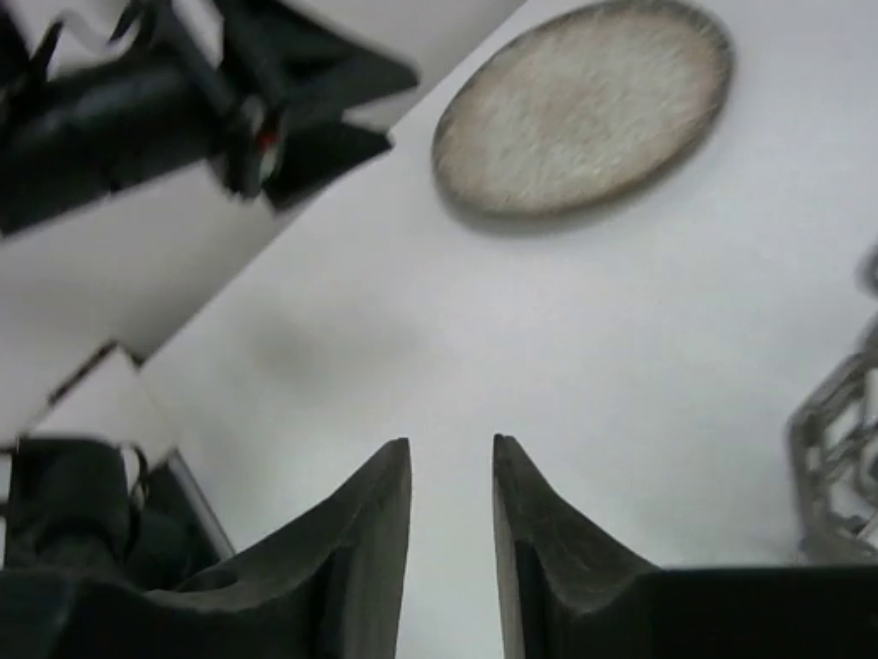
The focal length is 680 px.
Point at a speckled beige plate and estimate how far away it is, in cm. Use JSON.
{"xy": [582, 106], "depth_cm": 59.9}
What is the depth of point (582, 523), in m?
0.095
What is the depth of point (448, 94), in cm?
71.3
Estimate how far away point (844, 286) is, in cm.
41.3
